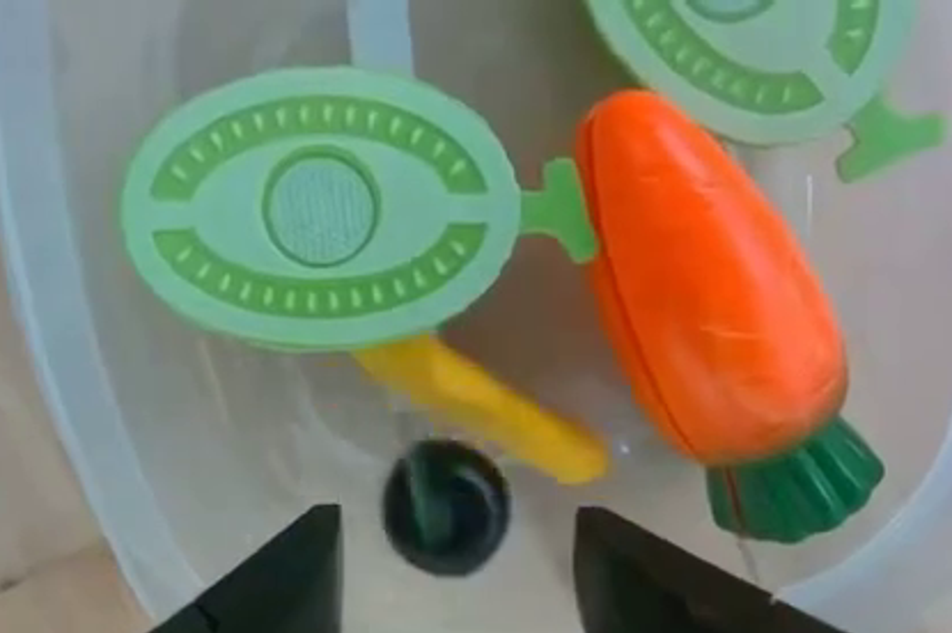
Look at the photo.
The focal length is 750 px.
If the frame were rotated by two half-turns, where would the carrot at (x=714, y=301) sit relative to the small green lime-like fruit at (x=322, y=202), right or left?
(A) right
(B) left
Answer:
A
Which of the small green lime-like fruit at (x=322, y=202) or the carrot at (x=714, y=301) would a right-to-left scan of the image pass over second?
(A) the carrot
(B) the small green lime-like fruit
Answer:
B
